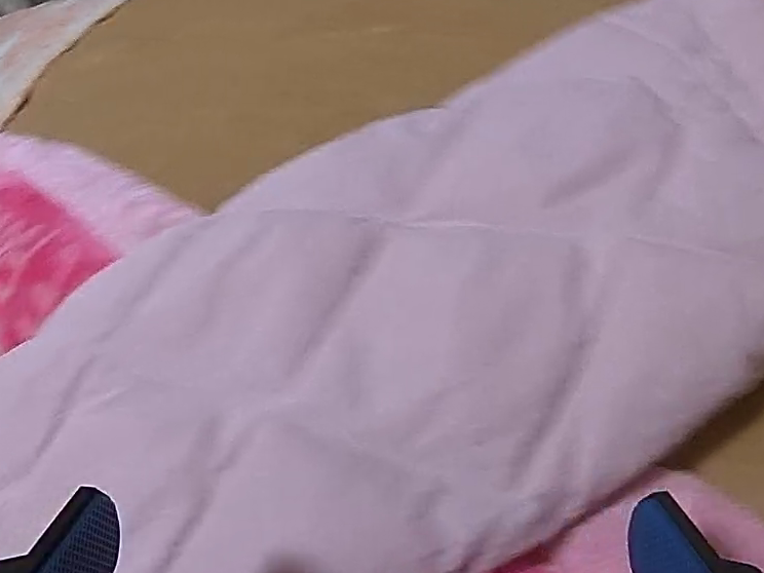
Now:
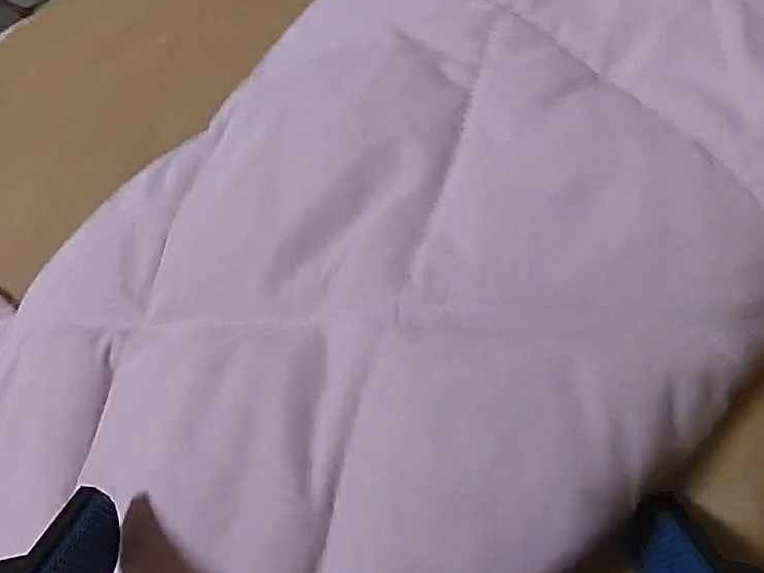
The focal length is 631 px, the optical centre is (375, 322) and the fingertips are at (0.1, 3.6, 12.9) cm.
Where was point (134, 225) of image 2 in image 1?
[397, 151]
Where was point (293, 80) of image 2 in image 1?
[551, 90]
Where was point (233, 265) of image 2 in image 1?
[508, 194]
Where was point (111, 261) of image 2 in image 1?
[373, 174]
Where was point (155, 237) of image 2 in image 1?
[423, 164]
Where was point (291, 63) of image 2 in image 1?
[540, 78]
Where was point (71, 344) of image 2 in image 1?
[332, 225]
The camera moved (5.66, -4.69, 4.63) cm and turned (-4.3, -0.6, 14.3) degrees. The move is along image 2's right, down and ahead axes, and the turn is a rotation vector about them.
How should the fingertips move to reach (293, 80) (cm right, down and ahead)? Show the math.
Same point in image 1: (551, 90)
Lens distortion: too large to triangulate
Estimated depth ~ 13.8 cm
Right of the camera ~ -1.9 cm
Down from the camera ~ -5.6 cm
From the fingertips = (right, down, depth) - fingertips = (-1.9, -5.6, 13.8) - (0.1, 3.6, 12.9) = (-2.0, -9.2, 0.9) cm
Would the fingertips close on that exact spot? no
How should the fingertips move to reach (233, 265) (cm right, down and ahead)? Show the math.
Same point in image 1: (508, 194)
Lens distortion: small
Corrected for the turn = (508, 194) rotated by (4.3, 0.6, -14.3) degrees = (475, 113)
Disparity in x = 475 - 233 = 242 px
Pixels from centre = 475 - 375 = 100 px
Depth = (focal length * move right - pixels from centre * move ahead) / disparity = (631 * 5.66 - 100 * 4.63) / 242 = (3571.46 - 463) / 242 = 3108.46 / 242 = 12.8 cm
Right of the camera = (x - centre x) * depth / focal length = (233 - 375) * 12.8 / 631 = -2.9 cm
Down from the camera = (y - centre y) * depth / focal length = (265 - 322) * 12.8 / 631 = -1.2 cm
From the fingertips = (right, down, depth) - fingertips = (-2.9, -1.2, 12.8) - (0.1, 3.6, 12.9) = (-3.0, -4.8, -0.1) cm
Would the fingertips close on that exact spot? no
